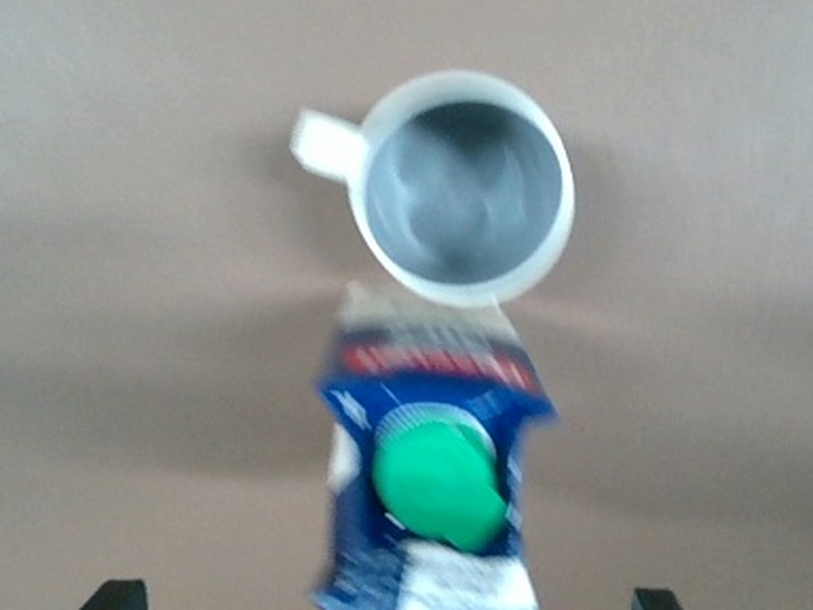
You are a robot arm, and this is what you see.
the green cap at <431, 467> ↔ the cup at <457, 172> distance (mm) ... 190
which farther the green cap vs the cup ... cup
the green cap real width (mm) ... 34
